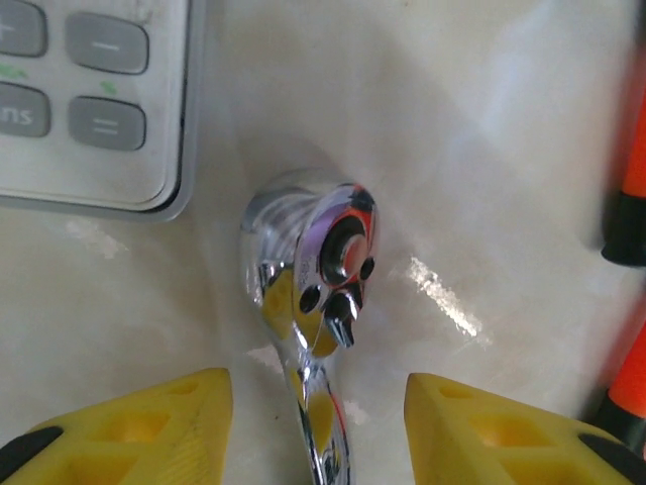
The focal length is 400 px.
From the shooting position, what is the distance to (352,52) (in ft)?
0.26

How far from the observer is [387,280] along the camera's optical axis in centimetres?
9.6

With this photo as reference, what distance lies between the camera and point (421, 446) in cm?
8.1

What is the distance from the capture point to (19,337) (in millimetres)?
87

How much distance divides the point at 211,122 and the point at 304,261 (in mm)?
36

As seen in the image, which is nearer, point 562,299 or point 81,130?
point 81,130

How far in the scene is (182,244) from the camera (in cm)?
8.6

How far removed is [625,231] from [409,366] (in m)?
0.06

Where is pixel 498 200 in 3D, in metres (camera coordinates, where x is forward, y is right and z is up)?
(0.094, 0.043, 0.011)

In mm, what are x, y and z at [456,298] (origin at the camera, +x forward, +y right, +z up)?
(101, 36, -13)

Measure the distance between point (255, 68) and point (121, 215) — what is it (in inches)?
1.50

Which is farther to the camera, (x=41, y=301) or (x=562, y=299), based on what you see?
(x=562, y=299)

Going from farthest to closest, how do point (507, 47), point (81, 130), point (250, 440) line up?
point (250, 440), point (507, 47), point (81, 130)

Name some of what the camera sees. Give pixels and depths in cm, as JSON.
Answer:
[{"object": "grey calculator", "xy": [91, 101], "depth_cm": 6.1}]

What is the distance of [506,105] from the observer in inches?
3.45

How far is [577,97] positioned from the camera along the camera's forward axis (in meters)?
0.09

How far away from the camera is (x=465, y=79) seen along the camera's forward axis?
8.4cm

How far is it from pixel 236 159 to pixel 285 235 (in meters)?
0.03
